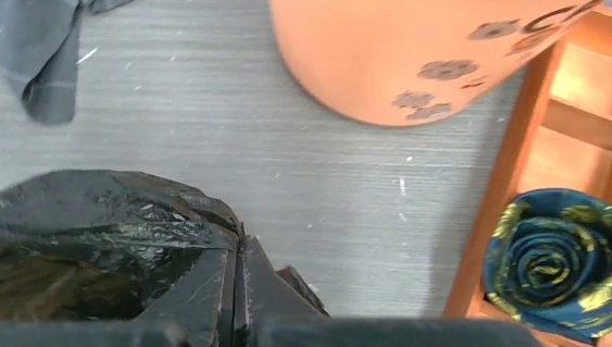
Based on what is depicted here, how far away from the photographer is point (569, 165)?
42.1 centimetres

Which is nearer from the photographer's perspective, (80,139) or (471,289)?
(471,289)

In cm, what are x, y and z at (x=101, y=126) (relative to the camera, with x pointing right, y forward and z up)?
(-18.6, 40.9, 4.3)

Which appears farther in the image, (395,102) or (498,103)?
(498,103)

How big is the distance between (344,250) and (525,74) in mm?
224

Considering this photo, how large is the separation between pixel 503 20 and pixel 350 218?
210mm

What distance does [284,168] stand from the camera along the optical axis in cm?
41.0

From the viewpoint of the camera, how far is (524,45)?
0.267 m

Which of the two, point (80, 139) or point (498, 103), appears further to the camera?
point (498, 103)

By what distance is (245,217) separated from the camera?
0.398 metres

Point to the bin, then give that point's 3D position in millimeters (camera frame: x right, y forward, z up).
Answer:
(442, 20), at (63, 232, 72)

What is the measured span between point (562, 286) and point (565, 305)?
0.026 m

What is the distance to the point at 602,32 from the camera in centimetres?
42.3

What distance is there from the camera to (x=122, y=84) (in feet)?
1.377

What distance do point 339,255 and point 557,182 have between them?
190 millimetres

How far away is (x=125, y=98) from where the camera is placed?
0.417m

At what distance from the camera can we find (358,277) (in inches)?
15.43

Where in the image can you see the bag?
(51, 249)

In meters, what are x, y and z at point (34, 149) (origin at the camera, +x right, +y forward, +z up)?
(-0.248, 0.401, 0.022)
